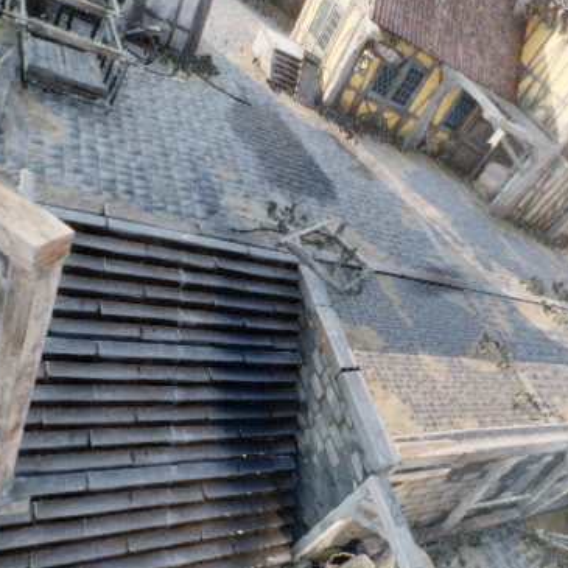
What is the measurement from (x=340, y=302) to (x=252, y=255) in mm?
1770

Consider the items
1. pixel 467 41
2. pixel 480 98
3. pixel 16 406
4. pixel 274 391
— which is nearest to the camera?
pixel 16 406

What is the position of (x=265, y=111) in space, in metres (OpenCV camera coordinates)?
(-0.38, -4.51, 13.89)

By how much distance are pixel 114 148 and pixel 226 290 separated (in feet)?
10.5

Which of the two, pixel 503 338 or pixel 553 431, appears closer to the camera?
pixel 553 431

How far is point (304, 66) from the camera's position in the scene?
16.1 meters

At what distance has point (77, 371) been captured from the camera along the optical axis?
732 centimetres

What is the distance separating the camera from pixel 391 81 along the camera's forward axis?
1594 cm

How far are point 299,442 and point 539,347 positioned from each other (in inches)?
265

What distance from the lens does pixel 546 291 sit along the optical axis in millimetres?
14394

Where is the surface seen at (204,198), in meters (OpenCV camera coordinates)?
(-1.37, -1.51, 9.54)

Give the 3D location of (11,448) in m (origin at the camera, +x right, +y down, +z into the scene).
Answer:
(-2.15, 1.35, 4.23)

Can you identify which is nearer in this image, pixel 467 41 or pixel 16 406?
pixel 16 406

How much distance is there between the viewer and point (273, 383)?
8798mm

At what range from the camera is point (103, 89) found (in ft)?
32.5

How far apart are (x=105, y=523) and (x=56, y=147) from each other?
5819 millimetres

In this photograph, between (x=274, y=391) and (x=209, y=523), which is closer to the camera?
(x=209, y=523)

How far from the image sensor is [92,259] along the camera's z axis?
25.3ft

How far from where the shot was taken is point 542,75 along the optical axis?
53.7 feet

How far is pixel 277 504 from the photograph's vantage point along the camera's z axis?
8.42 meters

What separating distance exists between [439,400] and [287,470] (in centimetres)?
298

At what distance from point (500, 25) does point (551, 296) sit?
9314mm

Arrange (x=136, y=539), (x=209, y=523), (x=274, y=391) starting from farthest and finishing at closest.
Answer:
1. (x=274, y=391)
2. (x=209, y=523)
3. (x=136, y=539)
